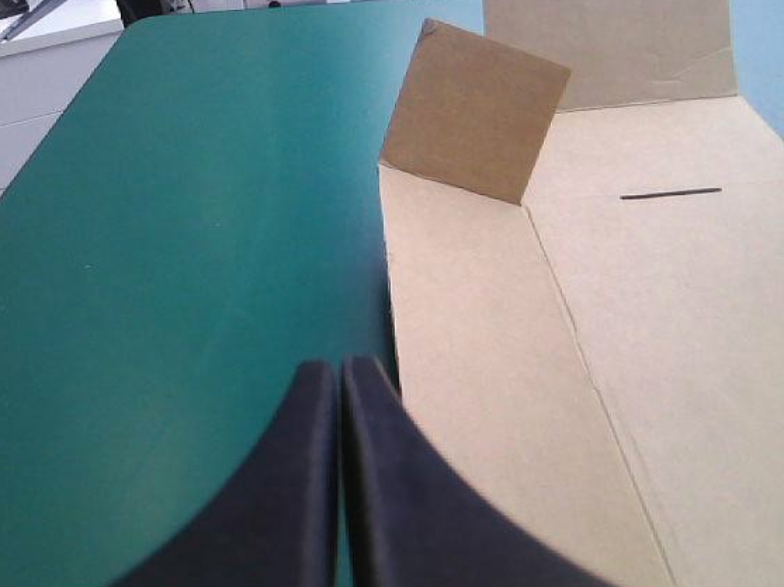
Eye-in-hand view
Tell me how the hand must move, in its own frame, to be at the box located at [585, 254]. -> It's 14.0 cm right, 7.7 cm down and 24.6 cm forward in the gripper's frame.
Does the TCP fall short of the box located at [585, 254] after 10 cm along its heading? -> Yep.
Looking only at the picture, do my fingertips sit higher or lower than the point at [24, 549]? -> In the picture, the fingertips appear higher than the point at [24, 549].
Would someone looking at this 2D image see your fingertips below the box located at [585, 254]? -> Yep.
